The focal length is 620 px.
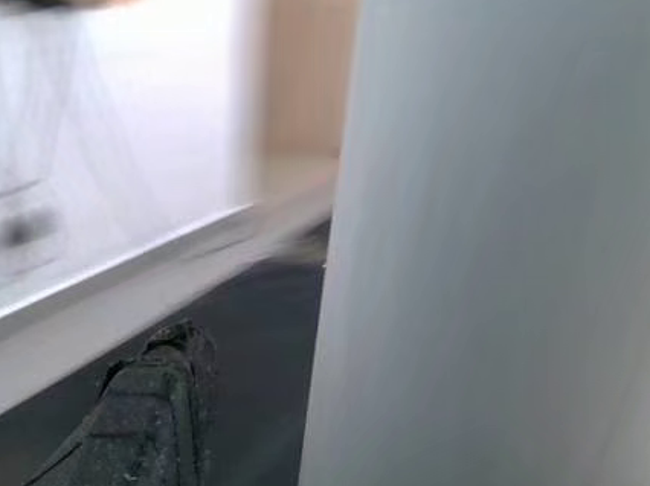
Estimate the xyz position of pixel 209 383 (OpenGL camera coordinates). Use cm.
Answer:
(-1.9, -2.3, -9.9)

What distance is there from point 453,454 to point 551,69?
34mm

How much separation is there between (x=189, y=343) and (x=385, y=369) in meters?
0.044

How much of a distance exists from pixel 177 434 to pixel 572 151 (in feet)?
0.183

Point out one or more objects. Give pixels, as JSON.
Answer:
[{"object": "leg", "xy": [499, 291]}]

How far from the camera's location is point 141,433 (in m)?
0.069

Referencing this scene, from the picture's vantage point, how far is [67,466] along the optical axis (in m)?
0.065

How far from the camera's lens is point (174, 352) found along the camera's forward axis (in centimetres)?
8.8

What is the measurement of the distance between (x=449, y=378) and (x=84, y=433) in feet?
0.139

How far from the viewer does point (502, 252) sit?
5.1cm

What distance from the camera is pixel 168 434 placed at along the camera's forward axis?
7.2cm

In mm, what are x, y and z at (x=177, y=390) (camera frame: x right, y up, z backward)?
(-19, -19, -79)

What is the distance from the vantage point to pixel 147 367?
8.2cm

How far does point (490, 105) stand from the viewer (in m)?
0.048

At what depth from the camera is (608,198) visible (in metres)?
0.048
